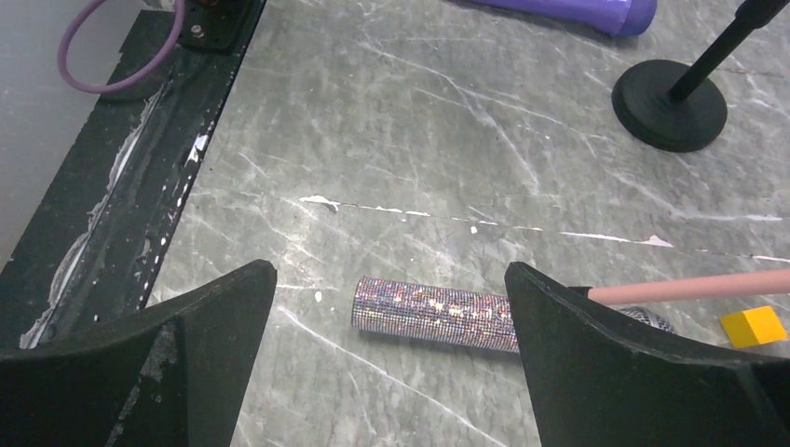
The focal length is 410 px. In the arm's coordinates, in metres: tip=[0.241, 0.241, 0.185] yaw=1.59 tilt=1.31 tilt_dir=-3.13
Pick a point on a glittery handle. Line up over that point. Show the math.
Glittery handle: at (415, 311)
Going straight down, the gripper lands at: (385, 344)
Gap right in the image ≈ 0.020 m
Gap up in the image ≈ 0.018 m
Image right, in the arm's axes = (cos(yaw), sin(yaw)) = (cos(1.59), sin(1.59)) = (-0.019, 1.000)
Image up, in the arm's axes = (-sin(yaw), cos(yaw)) = (-1.000, -0.019)
Move = gap right * image right + gap up * image up = 0.020 * (-0.019, 1.000) + 0.018 * (-1.000, -0.019) = (-0.018, 0.020) m
New position = tip + move = (0.241, 0.241) + (-0.018, 0.020) = (0.223, 0.261) m
Length of the move = sqrt((-0.018)^2 + 0.020^2) = 0.027 m
Lined up before moving (within 0.02 m)? 0.027 >= 0.02, so no
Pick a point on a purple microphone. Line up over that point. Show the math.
Purple microphone: at (618, 23)
Going straight down, the gripper lands at: (385, 344)
Gap right in the image ≈ 0.241 m
Gap up in the image ≈ 0.329 m
Image right, in the arm's axes = (cos(yaw), sin(yaw)) = (cos(1.59), sin(1.59)) = (-0.019, 1.000)
Image up, in the arm's axes = (-sin(yaw), cos(yaw)) = (-1.000, -0.019)
Move = gap right * image right + gap up * image up = 0.241 * (-0.019, 1.000) + 0.329 * (-1.000, -0.019) = (-0.334, 0.235) m
New position = tip + move = (0.241, 0.241) + (-0.334, 0.235) = (-0.093, 0.476) m
Length of the move = sqrt((-0.334)^2 + 0.235^2) = 0.408 m
Lined up before moving (within 0.02 m)? 0.408 >= 0.02, so no
